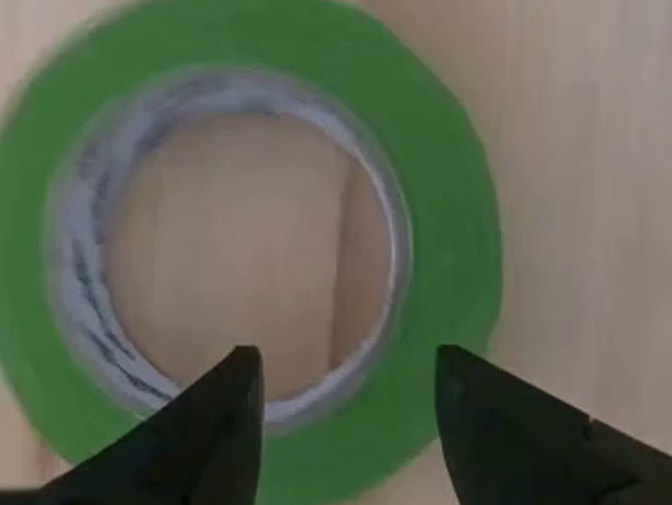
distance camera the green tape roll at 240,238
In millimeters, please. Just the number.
155

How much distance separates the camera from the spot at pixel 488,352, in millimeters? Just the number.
150

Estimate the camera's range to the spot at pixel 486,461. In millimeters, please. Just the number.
85

